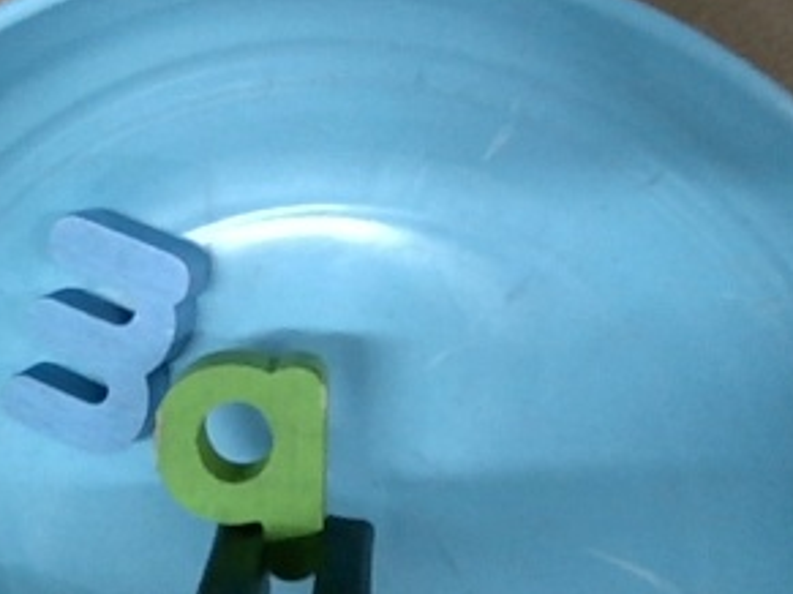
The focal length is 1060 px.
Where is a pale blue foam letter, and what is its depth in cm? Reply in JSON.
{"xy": [104, 331], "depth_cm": 16.6}
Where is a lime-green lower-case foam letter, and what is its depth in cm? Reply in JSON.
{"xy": [241, 442], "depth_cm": 16.7}
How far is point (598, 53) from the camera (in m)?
0.140
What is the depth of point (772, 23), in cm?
15.5
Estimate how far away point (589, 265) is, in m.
0.159
